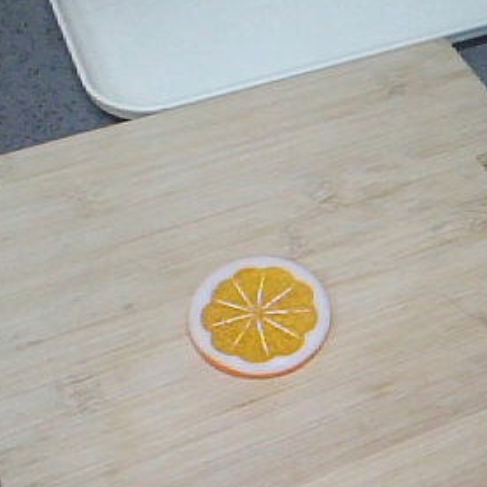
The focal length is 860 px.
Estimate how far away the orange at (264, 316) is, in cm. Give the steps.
Actual span ~ 5.6 cm
Opposite edges: (190, 316), (330, 316)
Span in pixels = 330 - 190 = 140 px
Depth = focal length * actual span / span in pixels = 860 * 5.6 / 140 = 34.4 cm
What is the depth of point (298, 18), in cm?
47.9
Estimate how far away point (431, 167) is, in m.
0.39
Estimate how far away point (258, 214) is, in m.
0.38
